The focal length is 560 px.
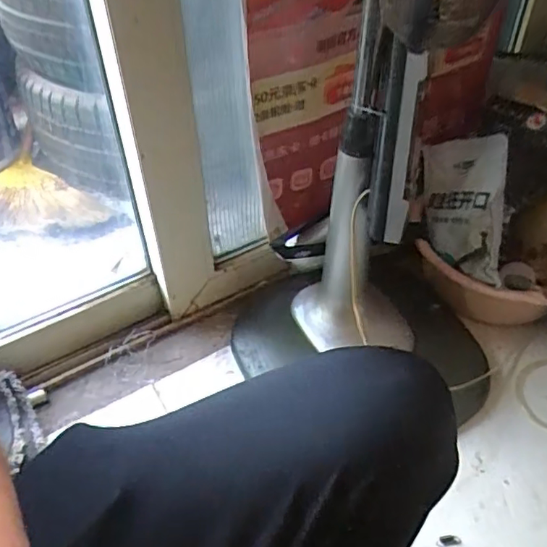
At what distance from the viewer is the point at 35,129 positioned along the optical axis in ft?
3.560

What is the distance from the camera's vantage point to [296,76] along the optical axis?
2.426ft

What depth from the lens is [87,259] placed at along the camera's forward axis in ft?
3.830

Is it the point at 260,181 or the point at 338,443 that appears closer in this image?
the point at 338,443

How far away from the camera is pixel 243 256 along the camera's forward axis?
0.976 metres

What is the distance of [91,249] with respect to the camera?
1162 mm

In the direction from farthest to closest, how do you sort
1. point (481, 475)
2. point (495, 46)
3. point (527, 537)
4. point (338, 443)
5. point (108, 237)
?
1. point (108, 237)
2. point (495, 46)
3. point (481, 475)
4. point (527, 537)
5. point (338, 443)

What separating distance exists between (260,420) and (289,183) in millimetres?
642

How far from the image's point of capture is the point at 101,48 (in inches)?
24.05

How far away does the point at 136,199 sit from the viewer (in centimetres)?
81.7

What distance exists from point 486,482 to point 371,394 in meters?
0.569

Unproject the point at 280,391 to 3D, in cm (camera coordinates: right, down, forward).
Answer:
(0.5, 7.8, 37.1)

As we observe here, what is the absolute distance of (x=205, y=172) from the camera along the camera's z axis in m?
1.035

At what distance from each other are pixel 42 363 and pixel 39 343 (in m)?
0.035

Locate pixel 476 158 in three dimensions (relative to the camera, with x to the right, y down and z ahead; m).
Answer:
(0.314, -0.177, 0.869)

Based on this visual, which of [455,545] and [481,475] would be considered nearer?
[455,545]

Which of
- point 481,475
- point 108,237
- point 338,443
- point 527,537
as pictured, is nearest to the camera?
point 338,443

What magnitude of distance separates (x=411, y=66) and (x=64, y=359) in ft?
2.412

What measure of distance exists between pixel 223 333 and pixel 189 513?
67.9 cm

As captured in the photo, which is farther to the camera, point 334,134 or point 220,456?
point 334,134

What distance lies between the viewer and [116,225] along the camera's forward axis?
1167 mm

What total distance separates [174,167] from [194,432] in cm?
54.1

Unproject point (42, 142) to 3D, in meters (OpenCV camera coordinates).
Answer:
(-0.471, -0.267, 1.145)
